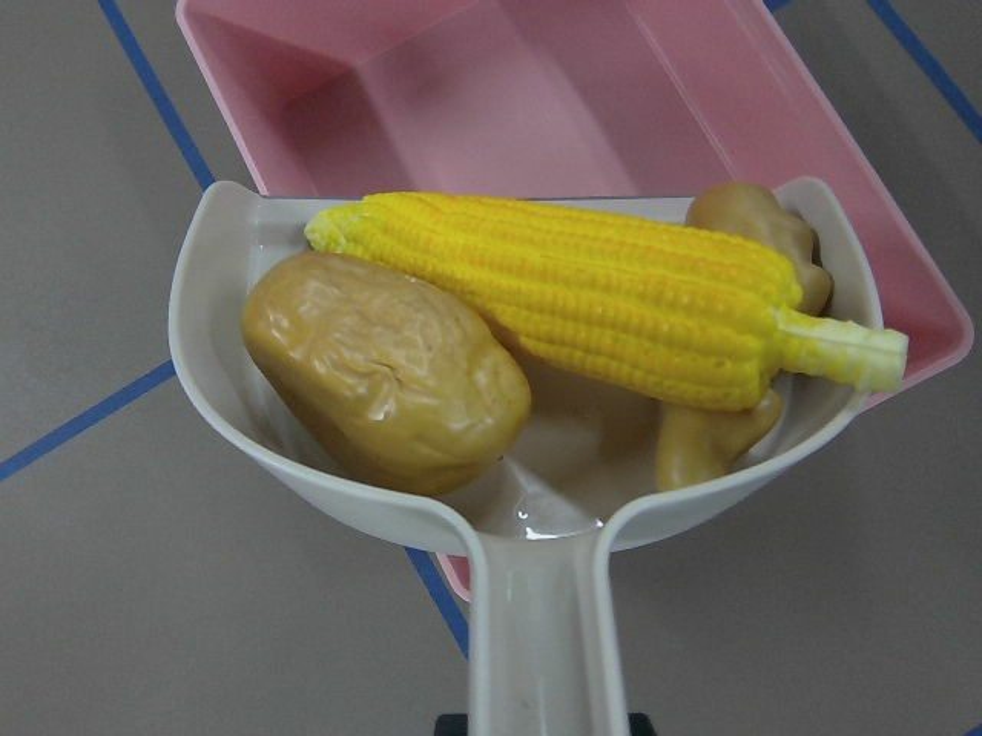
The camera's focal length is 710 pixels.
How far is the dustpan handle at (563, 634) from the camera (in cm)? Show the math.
Real span ≈ 2.6 cm
Edges: (471, 634), (614, 634)
Span in the image = 614 - 471 = 143 px
Distance = focal length * real span / span in the image = 710 * 2.6 / 143 = 12.9 cm
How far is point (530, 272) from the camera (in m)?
0.185
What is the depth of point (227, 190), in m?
0.218
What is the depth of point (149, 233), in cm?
43.9
